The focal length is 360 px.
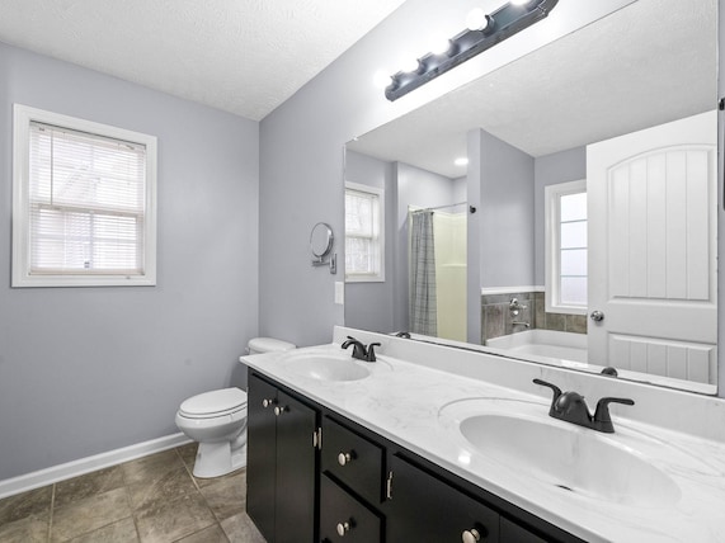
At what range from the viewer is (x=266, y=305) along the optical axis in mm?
2905

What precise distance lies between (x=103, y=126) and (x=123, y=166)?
0.86 ft

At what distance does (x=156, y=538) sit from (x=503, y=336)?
1846mm

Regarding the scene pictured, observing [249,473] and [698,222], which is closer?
[698,222]

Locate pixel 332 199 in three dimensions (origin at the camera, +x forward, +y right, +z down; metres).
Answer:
(2.20, -0.19, -0.44)

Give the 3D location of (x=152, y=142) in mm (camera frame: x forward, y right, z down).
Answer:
(2484, -1459, -896)

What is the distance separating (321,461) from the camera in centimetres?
123

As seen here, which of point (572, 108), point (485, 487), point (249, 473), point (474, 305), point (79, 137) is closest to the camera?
point (485, 487)

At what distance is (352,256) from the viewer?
81.5 inches

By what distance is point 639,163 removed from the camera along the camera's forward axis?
1053 mm

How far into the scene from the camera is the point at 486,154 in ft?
4.66

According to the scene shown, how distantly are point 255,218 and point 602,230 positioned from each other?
2515mm

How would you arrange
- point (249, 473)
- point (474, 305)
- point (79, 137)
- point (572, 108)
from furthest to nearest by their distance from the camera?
point (79, 137) > point (249, 473) > point (474, 305) > point (572, 108)

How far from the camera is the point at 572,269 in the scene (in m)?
1.19

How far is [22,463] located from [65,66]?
7.80 ft

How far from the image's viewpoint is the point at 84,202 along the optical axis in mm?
2268

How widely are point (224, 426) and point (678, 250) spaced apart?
225cm

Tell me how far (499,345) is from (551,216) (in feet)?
1.64

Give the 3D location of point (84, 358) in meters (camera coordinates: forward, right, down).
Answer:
(2.25, -1.76, 0.55)

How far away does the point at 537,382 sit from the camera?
1090mm

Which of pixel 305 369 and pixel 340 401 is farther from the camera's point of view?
pixel 305 369

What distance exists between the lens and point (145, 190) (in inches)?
97.2

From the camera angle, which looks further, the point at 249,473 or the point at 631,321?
the point at 249,473
